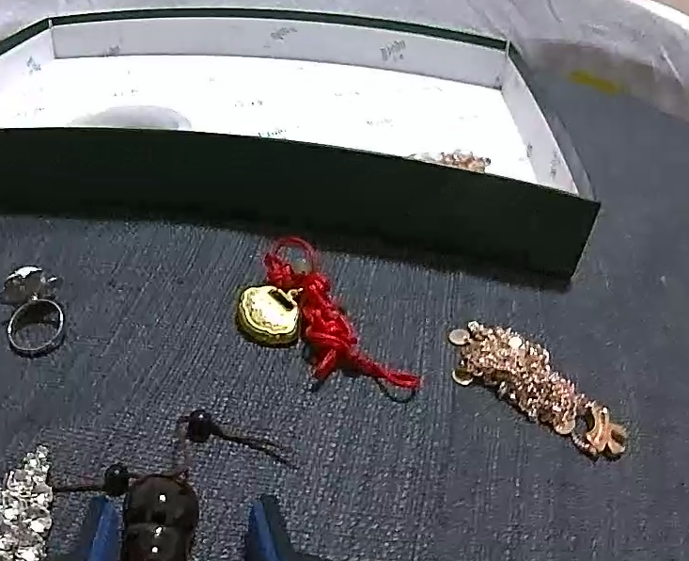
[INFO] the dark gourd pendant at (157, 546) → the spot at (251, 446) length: 4.0 centimetres.
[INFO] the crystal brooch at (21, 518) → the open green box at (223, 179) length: 13.5 centimetres.
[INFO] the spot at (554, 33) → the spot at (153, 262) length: 50.1 centimetres.
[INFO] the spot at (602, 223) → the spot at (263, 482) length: 20.5 centimetres.
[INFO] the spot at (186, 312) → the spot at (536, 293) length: 12.3 centimetres.
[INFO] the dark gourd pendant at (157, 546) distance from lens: 10.4 centimetres.
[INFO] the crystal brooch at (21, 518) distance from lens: 10.7 centimetres.
